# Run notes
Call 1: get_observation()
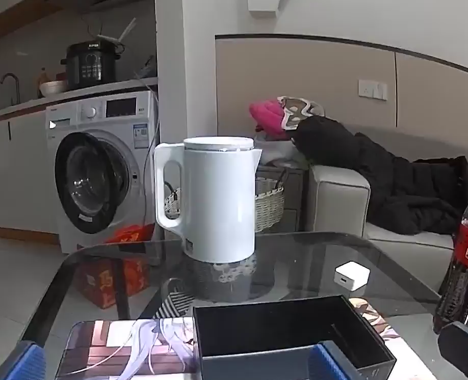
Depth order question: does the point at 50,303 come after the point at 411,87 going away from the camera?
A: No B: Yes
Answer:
A
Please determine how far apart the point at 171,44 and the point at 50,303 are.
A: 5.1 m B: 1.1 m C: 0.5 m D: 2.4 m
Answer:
B
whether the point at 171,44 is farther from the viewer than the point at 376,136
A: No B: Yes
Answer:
A
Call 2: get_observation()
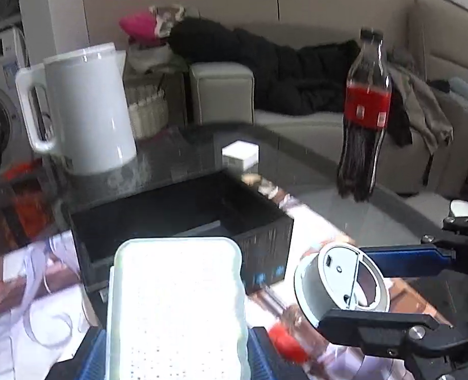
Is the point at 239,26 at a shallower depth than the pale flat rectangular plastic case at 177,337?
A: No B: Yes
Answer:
A
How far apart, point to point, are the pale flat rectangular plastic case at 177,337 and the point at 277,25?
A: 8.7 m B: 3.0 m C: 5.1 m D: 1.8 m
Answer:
D
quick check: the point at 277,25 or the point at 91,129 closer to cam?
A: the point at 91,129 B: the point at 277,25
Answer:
A
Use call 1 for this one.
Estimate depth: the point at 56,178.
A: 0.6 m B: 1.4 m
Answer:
B
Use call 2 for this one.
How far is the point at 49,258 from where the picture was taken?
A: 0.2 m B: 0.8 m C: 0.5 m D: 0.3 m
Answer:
D
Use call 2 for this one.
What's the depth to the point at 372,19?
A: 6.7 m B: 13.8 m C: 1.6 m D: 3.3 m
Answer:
C
